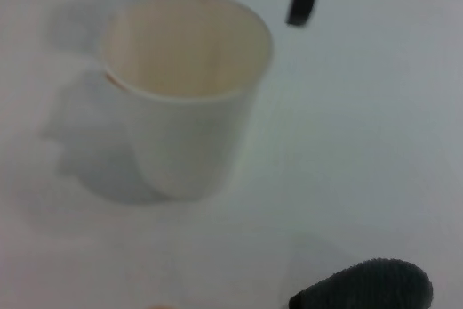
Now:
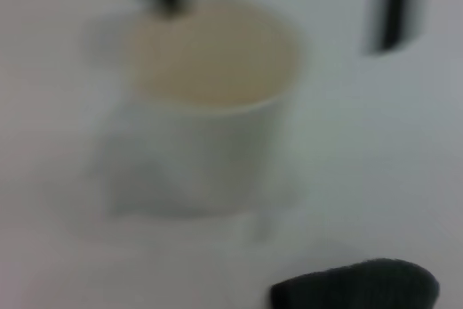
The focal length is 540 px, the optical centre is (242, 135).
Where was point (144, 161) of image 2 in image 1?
[132, 149]
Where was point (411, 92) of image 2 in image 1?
[382, 87]
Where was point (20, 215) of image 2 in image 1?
[15, 197]
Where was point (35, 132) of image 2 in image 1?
[28, 120]
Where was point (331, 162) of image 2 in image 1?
[306, 151]
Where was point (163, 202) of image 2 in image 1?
[150, 187]
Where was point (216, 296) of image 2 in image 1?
[199, 272]
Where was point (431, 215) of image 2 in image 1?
[397, 201]
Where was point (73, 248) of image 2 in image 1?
[65, 229]
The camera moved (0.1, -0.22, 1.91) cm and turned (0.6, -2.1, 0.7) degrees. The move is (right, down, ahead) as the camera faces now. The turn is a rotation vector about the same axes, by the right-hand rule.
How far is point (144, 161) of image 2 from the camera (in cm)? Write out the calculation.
Same point in image 1: (132, 149)
Lens distortion: small
With the camera's turn undone = (132, 149) rotated by (-0.6, 2.1, -0.7) degrees = (153, 156)
Disparity in x = 153 − 144 = 9 px, too small to triangulate
Estimated depth ≈ 27.1 cm
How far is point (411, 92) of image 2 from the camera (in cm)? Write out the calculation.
Same point in image 1: (382, 87)
Lens distortion: small
With the camera's turn undone = (382, 87) rotated by (-0.6, 2.1, -0.7) degrees = (403, 90)
Disparity in x = 403 − 411 = -8 px, too small to triangulate
Estimated depth ≈ 31.2 cm
